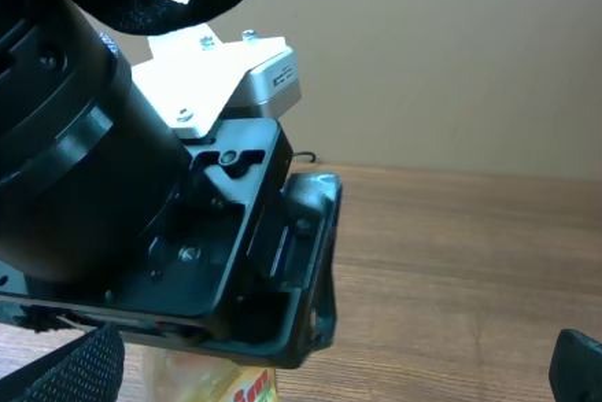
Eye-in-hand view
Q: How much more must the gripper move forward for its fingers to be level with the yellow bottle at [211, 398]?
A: Roughly 1.8 in ahead of the tips.
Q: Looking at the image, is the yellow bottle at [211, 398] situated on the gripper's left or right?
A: Hmm, left.
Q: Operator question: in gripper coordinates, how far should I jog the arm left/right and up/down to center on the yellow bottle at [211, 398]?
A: Move the gripper 1.8 in to the left and 2.7 in down.
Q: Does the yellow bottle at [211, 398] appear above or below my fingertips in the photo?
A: The yellow bottle at [211, 398] appears below the fingertips in the photo.
